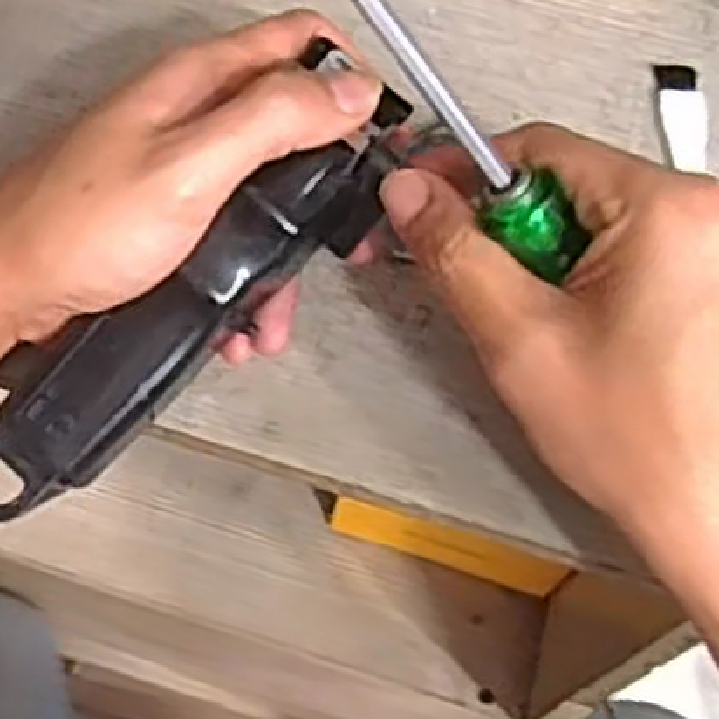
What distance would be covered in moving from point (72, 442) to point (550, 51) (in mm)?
232

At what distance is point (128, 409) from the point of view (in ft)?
1.19

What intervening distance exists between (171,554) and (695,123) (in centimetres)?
35.4

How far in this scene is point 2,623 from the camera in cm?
79.3

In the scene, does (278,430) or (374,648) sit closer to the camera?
(278,430)

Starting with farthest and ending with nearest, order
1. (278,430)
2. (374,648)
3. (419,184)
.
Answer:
(374,648) → (278,430) → (419,184)

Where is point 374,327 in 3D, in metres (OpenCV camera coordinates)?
(0.005, -0.011, 0.408)

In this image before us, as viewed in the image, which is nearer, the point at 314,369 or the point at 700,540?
the point at 700,540

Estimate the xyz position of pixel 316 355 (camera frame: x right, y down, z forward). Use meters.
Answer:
(-0.014, -0.002, 0.401)

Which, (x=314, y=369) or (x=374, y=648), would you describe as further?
(x=374, y=648)

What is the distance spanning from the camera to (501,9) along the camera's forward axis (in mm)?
459

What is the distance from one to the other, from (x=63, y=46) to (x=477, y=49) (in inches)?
6.11

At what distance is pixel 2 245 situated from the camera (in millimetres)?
334

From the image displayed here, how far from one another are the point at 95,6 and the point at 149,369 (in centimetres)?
17.0

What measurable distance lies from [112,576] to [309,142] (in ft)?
1.22

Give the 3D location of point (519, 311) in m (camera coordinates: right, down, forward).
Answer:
(0.041, -0.013, 0.323)

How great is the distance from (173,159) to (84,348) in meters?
0.07

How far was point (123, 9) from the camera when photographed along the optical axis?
45.5 cm

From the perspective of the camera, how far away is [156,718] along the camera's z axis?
3.805 feet

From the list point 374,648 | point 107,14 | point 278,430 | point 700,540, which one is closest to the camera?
point 700,540

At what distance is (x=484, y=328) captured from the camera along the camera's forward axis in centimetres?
32.6

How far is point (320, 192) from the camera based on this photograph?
1.176 feet

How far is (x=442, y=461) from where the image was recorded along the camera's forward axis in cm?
39.1
